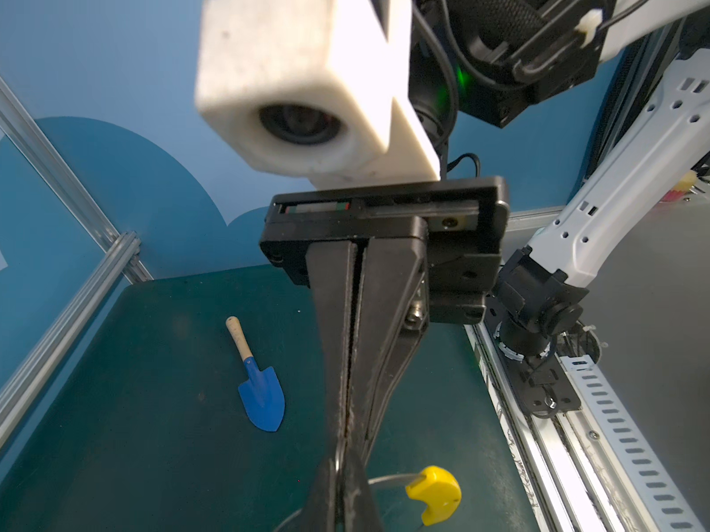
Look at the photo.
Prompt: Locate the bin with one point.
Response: I can't see the bin here.

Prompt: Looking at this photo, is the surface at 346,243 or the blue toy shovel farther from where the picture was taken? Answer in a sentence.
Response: The blue toy shovel is the farther one.

